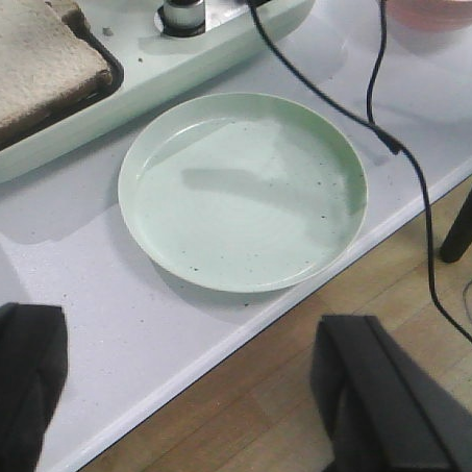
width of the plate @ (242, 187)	7.2 inches
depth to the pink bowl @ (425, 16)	17.8 inches
